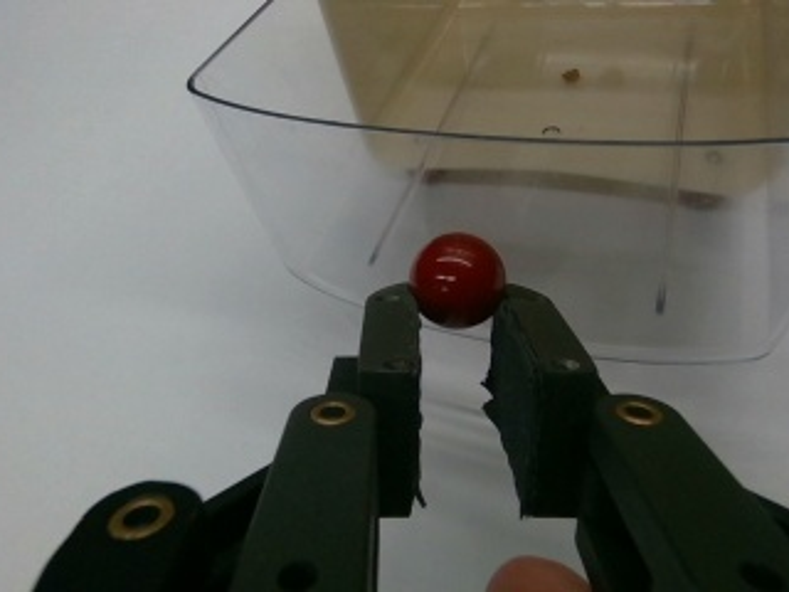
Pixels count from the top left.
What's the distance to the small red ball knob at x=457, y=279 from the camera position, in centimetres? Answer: 9.8 cm, roughly.
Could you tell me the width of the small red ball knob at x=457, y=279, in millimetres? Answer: I'd estimate 18 mm.
